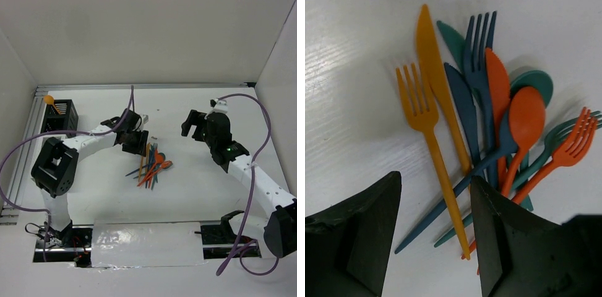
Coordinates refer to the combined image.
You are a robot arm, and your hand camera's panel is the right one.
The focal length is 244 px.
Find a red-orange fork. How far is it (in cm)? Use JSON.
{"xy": [566, 154], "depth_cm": 18.6}
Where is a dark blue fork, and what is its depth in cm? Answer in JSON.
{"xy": [480, 52], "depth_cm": 16.2}
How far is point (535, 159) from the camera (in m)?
0.203
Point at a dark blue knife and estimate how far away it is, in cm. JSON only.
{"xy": [462, 105], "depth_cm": 17.6}
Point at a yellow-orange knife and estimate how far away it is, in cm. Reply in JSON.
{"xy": [432, 68], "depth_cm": 16.1}
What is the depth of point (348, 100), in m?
0.156
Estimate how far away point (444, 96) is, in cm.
17.0
